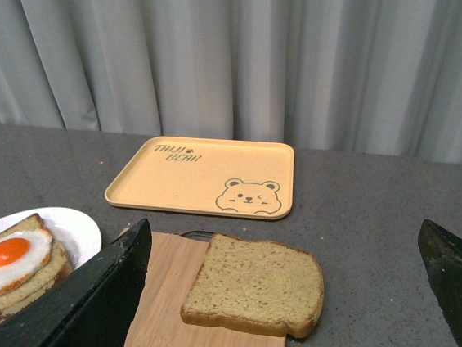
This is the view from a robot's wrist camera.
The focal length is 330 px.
need to line up on the cutting board at (177,256), how much each way
10.1 centimetres left and 24.4 centimetres down in the gripper frame.
from the fingertips, is the plate at (72,226) under 20 centimetres away
No.
Along the viewing direction, how far away is the cutting board at (177,256)?
40.6 centimetres from the camera.
